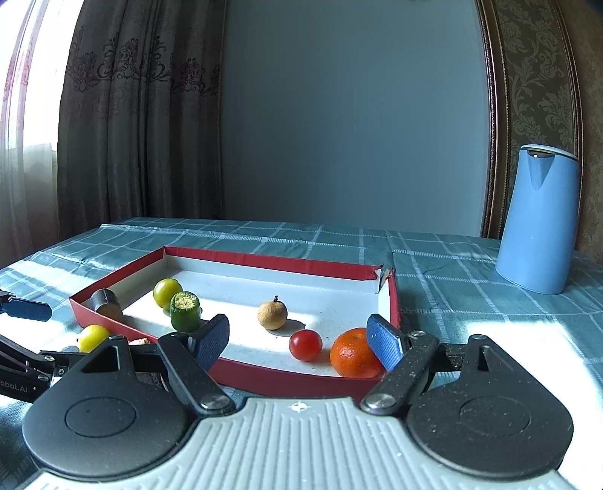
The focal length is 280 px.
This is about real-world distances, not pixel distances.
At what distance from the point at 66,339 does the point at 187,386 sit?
266mm

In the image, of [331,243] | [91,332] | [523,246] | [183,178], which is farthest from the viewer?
[183,178]

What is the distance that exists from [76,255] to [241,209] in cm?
99.5

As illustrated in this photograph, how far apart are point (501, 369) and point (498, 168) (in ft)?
3.16

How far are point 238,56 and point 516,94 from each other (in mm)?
1251

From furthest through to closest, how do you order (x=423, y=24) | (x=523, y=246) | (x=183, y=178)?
(x=183, y=178), (x=423, y=24), (x=523, y=246)

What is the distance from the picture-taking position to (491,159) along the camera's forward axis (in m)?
0.74

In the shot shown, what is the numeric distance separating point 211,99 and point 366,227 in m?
0.98

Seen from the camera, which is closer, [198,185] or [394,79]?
[394,79]

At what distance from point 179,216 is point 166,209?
0.554 ft

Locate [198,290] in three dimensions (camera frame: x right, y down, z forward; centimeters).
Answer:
(-12.3, 4.7, 33.3)

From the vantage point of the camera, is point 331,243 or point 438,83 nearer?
point 331,243

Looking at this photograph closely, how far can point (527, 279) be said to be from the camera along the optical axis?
33.7cm

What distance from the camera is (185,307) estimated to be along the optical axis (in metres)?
0.25

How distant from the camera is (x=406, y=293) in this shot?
0.34m

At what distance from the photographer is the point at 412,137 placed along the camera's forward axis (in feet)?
3.10

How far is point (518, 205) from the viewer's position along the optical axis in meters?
0.36

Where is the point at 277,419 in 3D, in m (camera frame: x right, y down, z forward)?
(-0.004, 0.035, 0.052)

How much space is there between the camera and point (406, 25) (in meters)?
0.80

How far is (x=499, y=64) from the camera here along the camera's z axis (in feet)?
2.02

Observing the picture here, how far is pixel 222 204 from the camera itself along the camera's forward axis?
141.6cm

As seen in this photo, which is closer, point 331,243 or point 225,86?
point 331,243

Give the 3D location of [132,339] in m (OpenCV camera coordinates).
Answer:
(-0.138, 0.073, 0.199)
